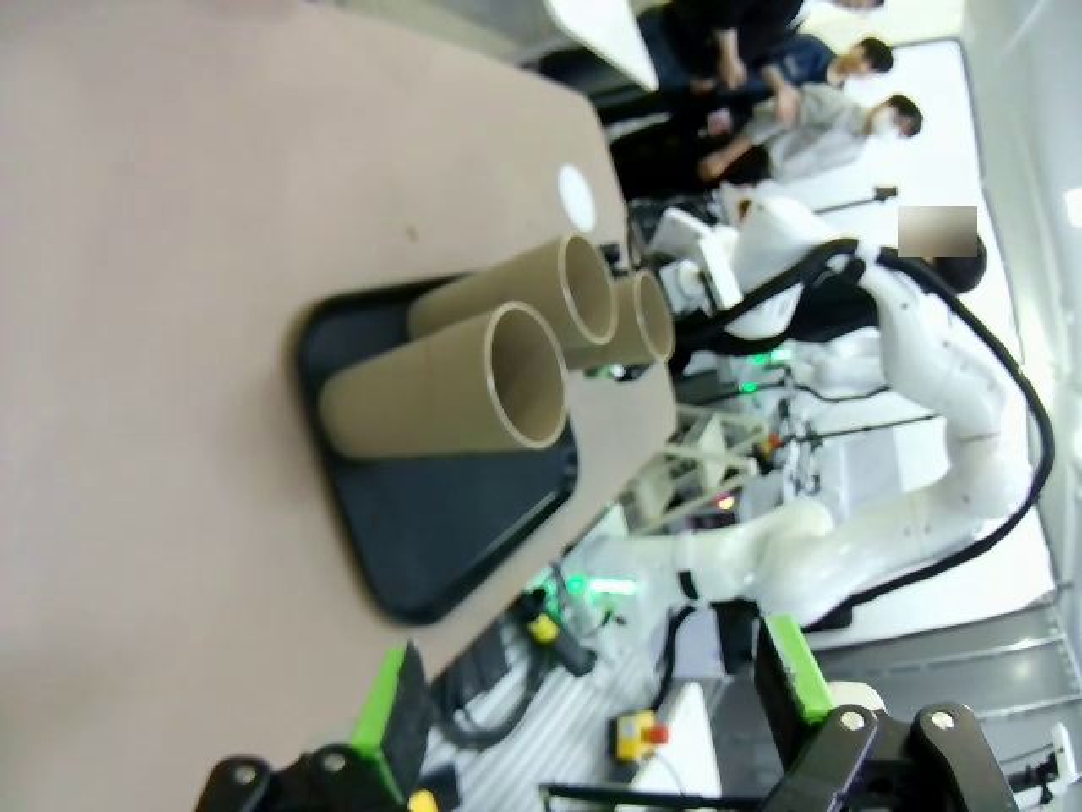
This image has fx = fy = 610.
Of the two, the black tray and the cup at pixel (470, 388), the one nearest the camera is the cup.
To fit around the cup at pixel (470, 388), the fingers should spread 7.6 cm.
